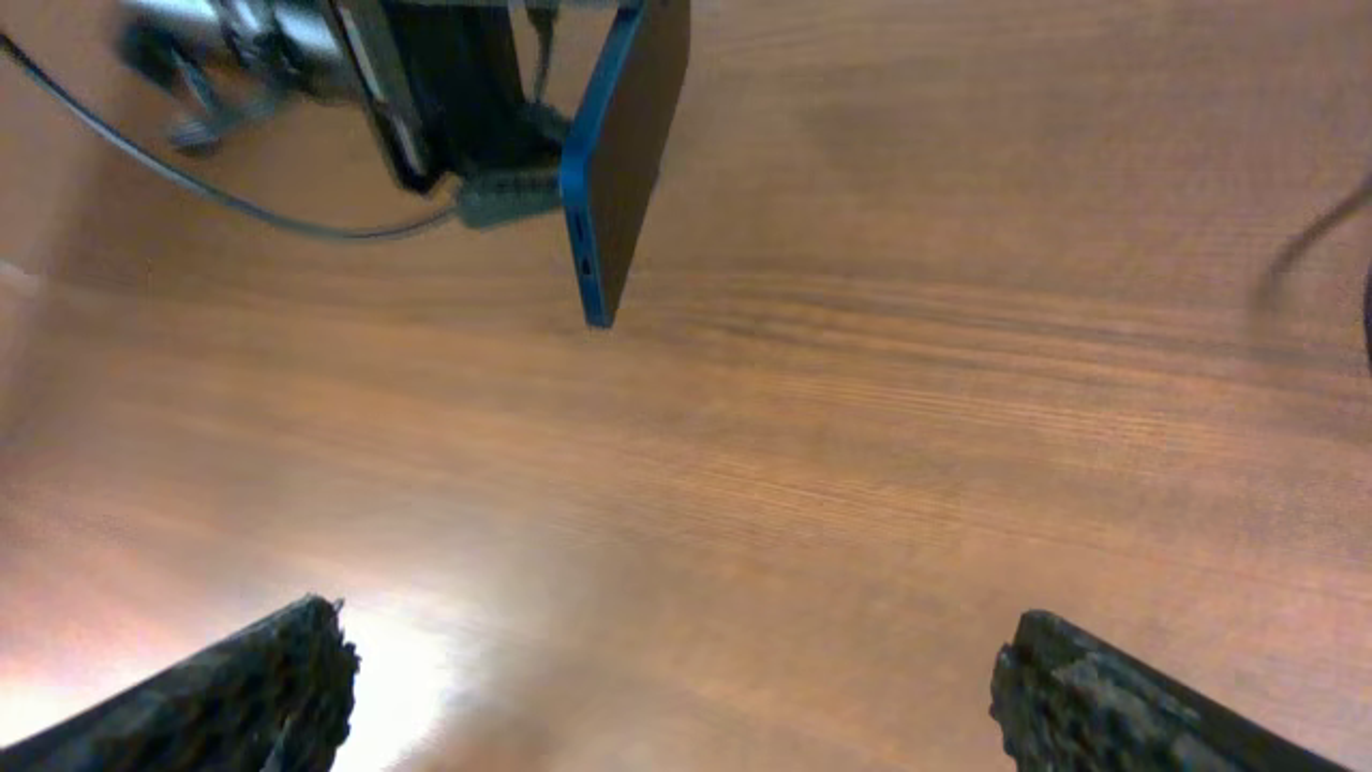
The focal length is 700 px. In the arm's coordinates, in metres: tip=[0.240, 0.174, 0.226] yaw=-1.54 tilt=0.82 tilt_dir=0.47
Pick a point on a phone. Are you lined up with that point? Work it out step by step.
Phone: pixel (624, 129)
Going straight down, the gripper lands at: (910, 611)
Error right in the image ≈ -0.054 m
Error up in the image ≈ 0.151 m
Image right, in the arm's axes = (cos(yaw), sin(yaw)) = (cos(-1.54), sin(-1.54)) = (0.031, -1.000)
Image up, in the arm's axes = (-sin(yaw), cos(yaw)) = (1.000, 0.031)
Move = error right * image right + error up * image up = -0.054 * (0.031, -1.000) + 0.151 * (1.000, 0.031) = (0.149, 0.059) m
Target = tip + move = (0.240, 0.174) + (0.149, 0.059) = (0.389, 0.233) m
Length of the move = sqrt(0.149^2 + 0.059^2) = 0.160 m
Lined up (within 0.02 m)? 0.160 >= 0.02, so no
